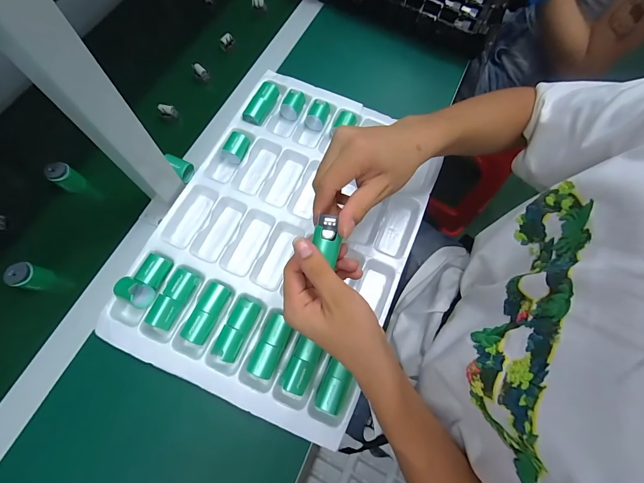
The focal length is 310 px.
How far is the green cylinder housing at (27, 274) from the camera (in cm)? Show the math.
Edges: (3, 272), (56, 280)
Real size ~ 6.8 cm
Size in the image = sqrt((56 - 3)**2 + (280 - 272)**2) = 54 px
Depth = focal length * real size / size in the image = 310 * 6.8 / 54 = 39.0 cm
